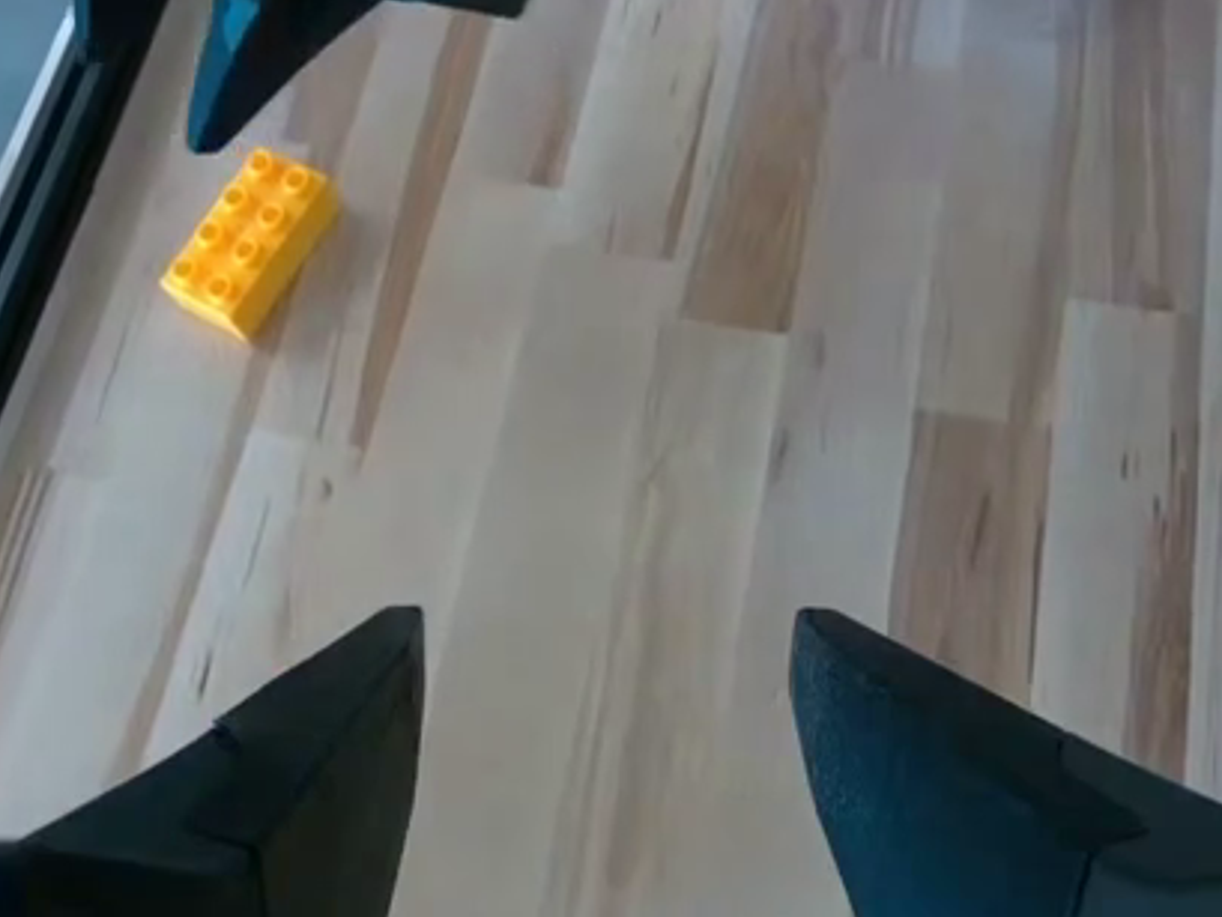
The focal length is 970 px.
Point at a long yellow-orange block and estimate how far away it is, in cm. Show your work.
Location: (273, 213)
Edge pixels: (202, 316), (304, 165)
Size in the image = √((304 - 202)² + (316 - 165)²) = 182 px
True size ≈ 6.6 cm
Depth = focal length · true size / size in the image = 970 · 6.6 / 182 = 35.2 cm
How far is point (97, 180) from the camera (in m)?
0.38
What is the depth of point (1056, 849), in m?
0.06
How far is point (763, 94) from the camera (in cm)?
36.0
